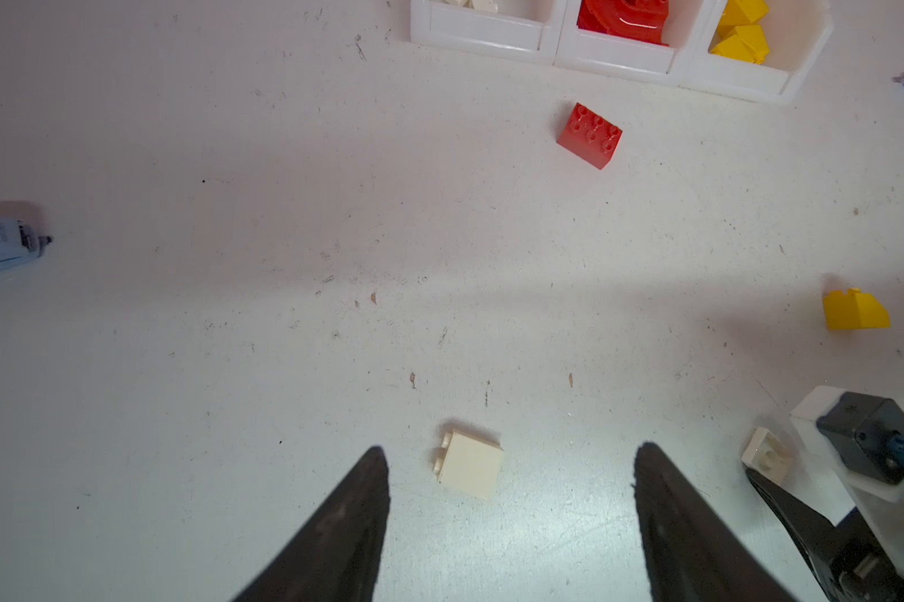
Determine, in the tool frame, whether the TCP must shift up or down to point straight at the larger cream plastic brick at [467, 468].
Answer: down
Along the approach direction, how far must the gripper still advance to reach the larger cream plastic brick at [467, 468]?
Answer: 10.9cm
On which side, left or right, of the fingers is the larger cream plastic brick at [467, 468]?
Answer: left
